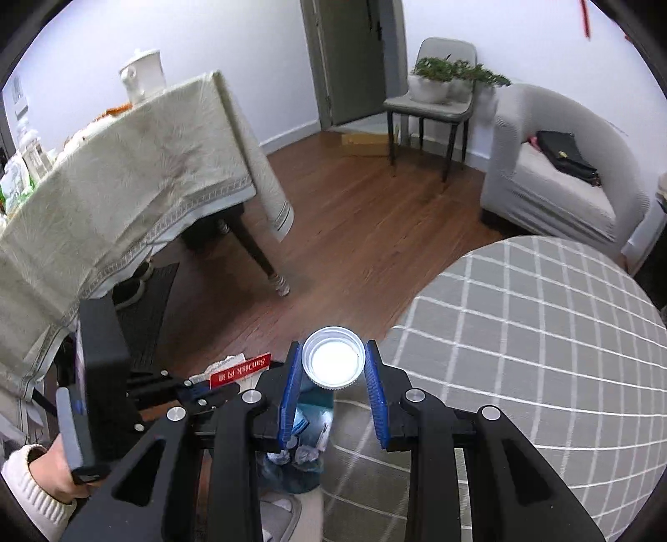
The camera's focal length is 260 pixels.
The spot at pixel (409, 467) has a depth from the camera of 12.3 cm.
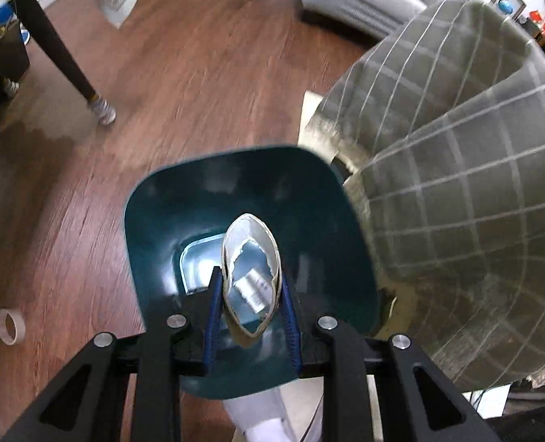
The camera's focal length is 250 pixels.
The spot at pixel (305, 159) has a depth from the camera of 27.0 cm.
